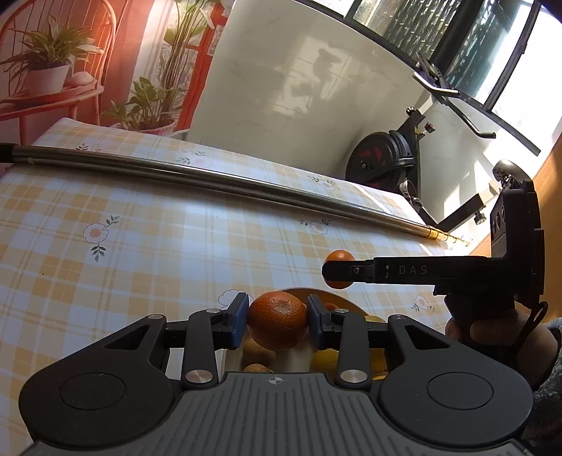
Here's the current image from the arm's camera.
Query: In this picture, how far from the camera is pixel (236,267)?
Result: About 29.4 centimeters.
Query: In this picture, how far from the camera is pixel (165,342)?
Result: About 8.3 centimeters.
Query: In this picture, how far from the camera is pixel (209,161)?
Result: About 43.3 centimeters.
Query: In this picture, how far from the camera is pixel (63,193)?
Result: About 24.9 centimeters.
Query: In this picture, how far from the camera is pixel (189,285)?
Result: About 25.2 centimeters.
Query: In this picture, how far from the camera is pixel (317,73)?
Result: About 122.7 centimeters.
